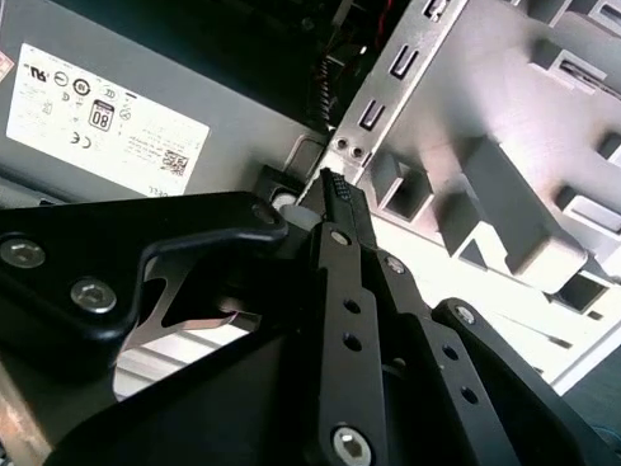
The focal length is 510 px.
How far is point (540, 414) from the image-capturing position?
0.10 m

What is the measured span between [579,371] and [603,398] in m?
1.43

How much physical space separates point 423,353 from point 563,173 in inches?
13.15

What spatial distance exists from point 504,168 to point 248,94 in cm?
19.9

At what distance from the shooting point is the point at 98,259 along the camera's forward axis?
0.271ft

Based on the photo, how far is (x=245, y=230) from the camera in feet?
0.36

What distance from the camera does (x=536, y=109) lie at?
1.156ft

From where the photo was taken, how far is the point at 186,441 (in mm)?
64

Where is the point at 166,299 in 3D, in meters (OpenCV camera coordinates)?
(-0.029, 0.013, 0.100)

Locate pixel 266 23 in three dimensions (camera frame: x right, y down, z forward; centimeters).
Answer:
(-2.8, -13.3, 31.8)

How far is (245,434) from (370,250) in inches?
2.76

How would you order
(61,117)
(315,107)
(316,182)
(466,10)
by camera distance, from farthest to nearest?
(466,10), (315,107), (61,117), (316,182)

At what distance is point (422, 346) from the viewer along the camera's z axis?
0.10 m

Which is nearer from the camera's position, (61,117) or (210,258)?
(210,258)

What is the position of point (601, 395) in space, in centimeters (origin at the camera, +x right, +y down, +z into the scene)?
(95.6, 53.5, 166.0)

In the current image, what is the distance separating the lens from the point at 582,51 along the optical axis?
33.1 centimetres

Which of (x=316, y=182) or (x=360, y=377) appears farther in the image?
(x=316, y=182)

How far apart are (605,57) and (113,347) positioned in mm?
367

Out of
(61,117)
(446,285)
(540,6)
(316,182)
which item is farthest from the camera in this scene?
(446,285)

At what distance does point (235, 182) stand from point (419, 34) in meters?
0.10

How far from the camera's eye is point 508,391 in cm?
10.3

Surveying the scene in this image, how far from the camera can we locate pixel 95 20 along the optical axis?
0.612 feet

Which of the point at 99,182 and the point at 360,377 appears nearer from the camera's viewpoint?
the point at 360,377
